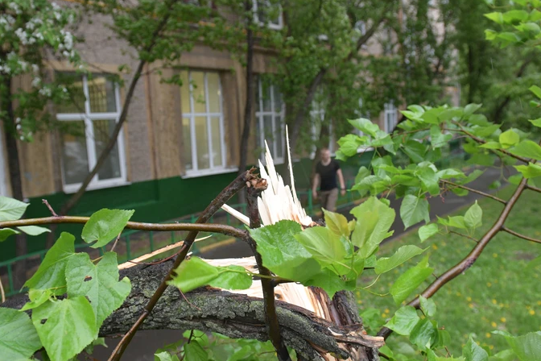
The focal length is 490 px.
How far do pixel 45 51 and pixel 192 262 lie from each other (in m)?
9.24

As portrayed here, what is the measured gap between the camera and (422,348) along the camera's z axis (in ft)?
3.65

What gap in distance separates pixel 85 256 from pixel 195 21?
26.8ft

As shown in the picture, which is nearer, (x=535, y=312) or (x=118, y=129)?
(x=535, y=312)

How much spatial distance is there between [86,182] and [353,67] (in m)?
7.35

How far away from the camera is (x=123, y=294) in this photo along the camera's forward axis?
0.78m

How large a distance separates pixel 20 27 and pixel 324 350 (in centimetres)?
600

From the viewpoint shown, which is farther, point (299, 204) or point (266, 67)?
point (266, 67)

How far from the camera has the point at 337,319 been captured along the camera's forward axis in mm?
1448

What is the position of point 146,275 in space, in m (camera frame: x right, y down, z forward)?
(-0.35, 0.27, 1.36)

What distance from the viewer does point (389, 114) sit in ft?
76.0

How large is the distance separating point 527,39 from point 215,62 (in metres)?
11.1

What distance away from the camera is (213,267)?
26.2 inches

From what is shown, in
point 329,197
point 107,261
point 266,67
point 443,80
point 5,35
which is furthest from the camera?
point 443,80

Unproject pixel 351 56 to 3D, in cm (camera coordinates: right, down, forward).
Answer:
(209, -320, 1271)

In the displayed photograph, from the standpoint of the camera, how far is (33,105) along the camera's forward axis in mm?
7249

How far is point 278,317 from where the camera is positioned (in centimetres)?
125

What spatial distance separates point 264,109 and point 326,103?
2412 mm

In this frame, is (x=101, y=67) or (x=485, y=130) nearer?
(x=485, y=130)

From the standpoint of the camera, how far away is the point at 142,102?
1145 centimetres

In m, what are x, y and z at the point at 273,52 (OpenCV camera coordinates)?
(0.08, -3.67, 14.22)

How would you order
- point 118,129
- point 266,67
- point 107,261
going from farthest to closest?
point 266,67 → point 118,129 → point 107,261

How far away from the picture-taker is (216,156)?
1397cm
